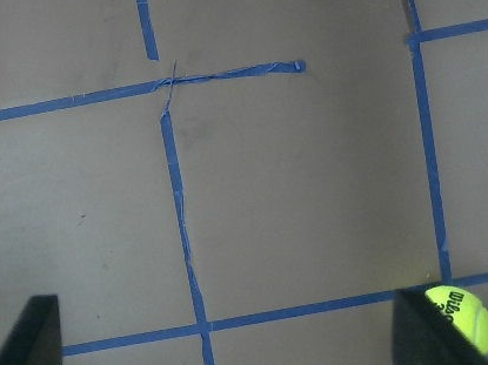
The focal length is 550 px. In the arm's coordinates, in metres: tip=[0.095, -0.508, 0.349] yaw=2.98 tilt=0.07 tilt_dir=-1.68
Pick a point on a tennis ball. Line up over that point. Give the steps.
Tennis ball: at (460, 306)
Spot straight below the gripper: (200, 159)
Gap right in the picture ≈ 0.224 m
Gap up in the picture ≈ -0.131 m
Picture right, in the arm's axes = (cos(yaw), sin(yaw)) = (cos(2.98), sin(2.98)) = (-0.987, 0.161)
Picture up, in the arm's axes = (-sin(yaw), cos(yaw)) = (-0.161, -0.987)
Move = gap right · picture right + gap up · picture up = 0.224 · (-0.987, 0.161) + (-0.131) · (-0.161, -0.987) = (-0.200, 0.165) m
Target = tip + move = (0.095, -0.508) + (-0.200, 0.165) = (-0.105, -0.343) m
Length of the move = √((-0.200)² + 0.165²) = 0.259 m
Already lined up (within 0.02 m)? 0.259 ≥ 0.02, so no
